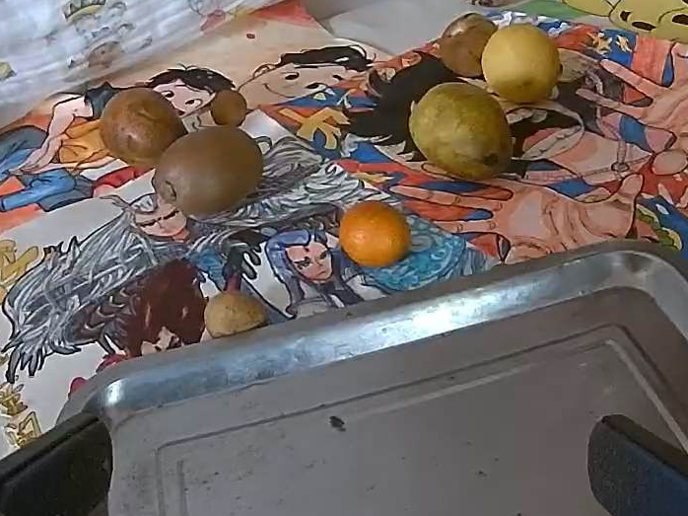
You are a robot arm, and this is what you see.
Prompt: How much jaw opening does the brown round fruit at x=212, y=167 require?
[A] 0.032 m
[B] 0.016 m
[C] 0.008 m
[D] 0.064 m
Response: [D]

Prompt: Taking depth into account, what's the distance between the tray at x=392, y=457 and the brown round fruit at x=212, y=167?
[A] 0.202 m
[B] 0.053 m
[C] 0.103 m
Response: [A]

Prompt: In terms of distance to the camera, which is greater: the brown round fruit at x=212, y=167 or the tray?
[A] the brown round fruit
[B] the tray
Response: [A]

